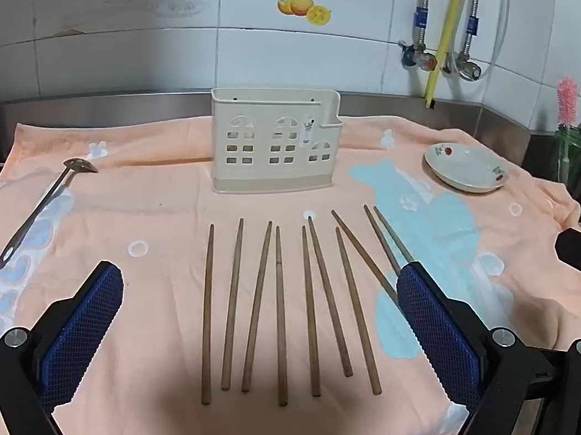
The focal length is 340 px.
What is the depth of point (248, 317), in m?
0.308
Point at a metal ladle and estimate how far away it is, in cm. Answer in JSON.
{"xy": [22, 231], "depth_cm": 35.8}
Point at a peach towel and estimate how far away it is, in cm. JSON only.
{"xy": [157, 199], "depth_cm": 46.8}
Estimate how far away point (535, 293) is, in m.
0.314
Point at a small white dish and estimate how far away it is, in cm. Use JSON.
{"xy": [467, 171], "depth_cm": 60.3}
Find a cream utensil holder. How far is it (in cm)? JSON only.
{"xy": [276, 144], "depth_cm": 47.8}
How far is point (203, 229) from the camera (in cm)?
42.1
